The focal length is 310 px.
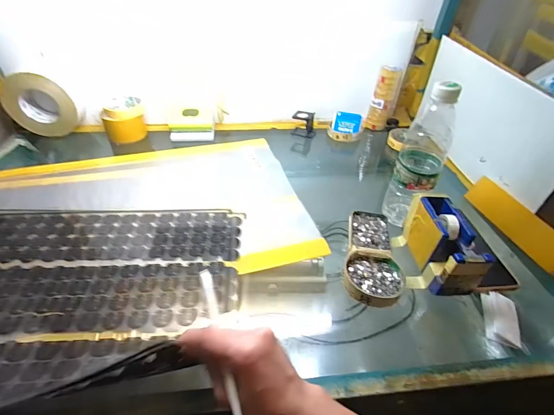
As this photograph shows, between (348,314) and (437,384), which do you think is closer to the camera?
(437,384)

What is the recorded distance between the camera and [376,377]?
34.7 cm

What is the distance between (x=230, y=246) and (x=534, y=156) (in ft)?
1.629

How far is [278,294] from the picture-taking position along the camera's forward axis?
60.5cm

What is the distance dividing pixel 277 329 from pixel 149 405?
0.254 meters

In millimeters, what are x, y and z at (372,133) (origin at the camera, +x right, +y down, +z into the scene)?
(257, -201, 847)

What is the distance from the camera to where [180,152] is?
0.730m

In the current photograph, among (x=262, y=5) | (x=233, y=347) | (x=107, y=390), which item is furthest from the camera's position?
(x=262, y=5)

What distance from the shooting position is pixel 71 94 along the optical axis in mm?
714

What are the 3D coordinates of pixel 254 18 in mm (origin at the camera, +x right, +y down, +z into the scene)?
(-57, -470, 773)

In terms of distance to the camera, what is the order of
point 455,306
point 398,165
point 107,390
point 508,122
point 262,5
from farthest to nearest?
point 262,5 → point 455,306 → point 508,122 → point 398,165 → point 107,390

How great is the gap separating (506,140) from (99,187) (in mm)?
737

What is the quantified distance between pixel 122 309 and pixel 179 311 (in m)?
0.072

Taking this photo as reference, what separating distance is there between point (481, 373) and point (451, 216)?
191 millimetres

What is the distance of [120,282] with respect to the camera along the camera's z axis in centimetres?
41.7

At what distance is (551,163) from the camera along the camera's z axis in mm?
472

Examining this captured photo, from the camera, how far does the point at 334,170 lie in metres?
0.868

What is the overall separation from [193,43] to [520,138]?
0.722 metres

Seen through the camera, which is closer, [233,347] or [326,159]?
[233,347]

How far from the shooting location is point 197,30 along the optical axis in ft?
2.488

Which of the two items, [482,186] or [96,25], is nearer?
[482,186]

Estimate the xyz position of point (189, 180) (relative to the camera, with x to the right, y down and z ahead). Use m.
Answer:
(-0.178, -0.055, 0.627)

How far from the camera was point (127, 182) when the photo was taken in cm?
58.7
